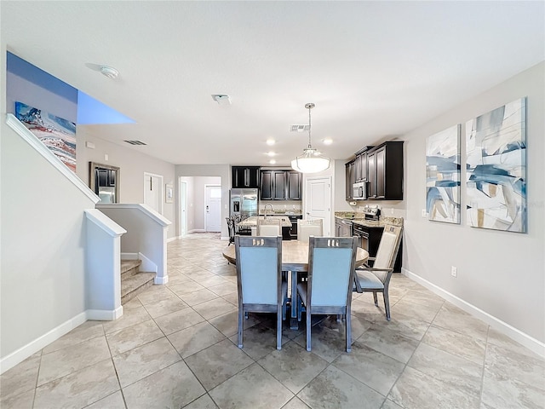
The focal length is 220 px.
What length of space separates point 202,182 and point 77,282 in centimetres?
734

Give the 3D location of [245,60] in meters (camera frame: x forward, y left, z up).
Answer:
(1.88, 0.23, 1.21)

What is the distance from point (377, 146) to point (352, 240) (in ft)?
10.3

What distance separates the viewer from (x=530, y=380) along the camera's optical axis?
1.60m

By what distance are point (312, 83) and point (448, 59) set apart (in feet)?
3.64

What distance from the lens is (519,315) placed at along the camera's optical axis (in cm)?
207

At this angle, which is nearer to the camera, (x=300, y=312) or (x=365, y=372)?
(x=365, y=372)

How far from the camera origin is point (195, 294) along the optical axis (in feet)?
10.3

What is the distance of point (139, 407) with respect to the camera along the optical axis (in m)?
1.38

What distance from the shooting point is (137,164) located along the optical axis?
5461 millimetres

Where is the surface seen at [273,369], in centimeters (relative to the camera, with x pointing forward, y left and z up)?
(171, -1, -126)

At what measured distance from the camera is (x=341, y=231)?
18.7 ft

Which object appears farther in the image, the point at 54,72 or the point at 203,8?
the point at 54,72

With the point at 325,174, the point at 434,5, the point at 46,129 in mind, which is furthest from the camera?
the point at 325,174

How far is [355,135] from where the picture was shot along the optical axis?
4027mm

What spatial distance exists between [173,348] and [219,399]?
73 cm

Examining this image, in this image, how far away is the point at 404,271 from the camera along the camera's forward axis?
13.0 ft

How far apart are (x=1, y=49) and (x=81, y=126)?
7.28 feet

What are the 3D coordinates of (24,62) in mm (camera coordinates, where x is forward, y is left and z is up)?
(2270, 2522, 1440)

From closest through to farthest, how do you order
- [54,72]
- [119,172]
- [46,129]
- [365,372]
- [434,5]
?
[434,5], [365,372], [54,72], [46,129], [119,172]

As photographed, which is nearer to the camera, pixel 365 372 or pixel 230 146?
pixel 365 372

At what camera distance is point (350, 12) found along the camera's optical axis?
139 centimetres

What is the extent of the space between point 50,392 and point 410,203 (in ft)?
15.1
